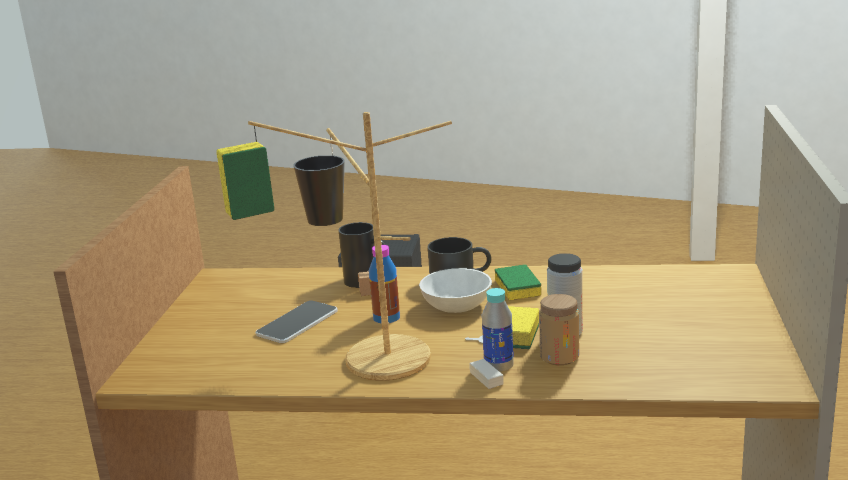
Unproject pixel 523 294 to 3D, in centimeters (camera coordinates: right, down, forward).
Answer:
(19.1, 10.5, 187.6)

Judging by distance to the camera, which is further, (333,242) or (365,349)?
(333,242)

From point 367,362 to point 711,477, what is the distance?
1.533 metres

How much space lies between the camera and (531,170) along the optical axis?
5.232 meters

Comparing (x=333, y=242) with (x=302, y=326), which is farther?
(x=333, y=242)

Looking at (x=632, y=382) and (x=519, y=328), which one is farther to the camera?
(x=519, y=328)

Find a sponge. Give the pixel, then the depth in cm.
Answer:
(245, 180), 142.9 cm

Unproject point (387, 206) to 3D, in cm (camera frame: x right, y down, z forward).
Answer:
(-19.2, -17.6, 514.0)

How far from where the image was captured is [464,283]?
1.910 metres

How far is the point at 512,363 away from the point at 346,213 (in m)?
3.506

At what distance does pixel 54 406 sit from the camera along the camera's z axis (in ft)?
11.202

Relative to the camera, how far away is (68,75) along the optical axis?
21.052 feet

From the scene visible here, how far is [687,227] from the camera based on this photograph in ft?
15.041

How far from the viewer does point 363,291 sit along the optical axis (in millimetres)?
1936

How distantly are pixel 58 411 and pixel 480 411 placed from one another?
7.524ft

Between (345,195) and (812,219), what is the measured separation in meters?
3.992

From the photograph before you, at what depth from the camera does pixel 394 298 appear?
71.24 inches

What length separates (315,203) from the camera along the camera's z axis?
166.2 cm
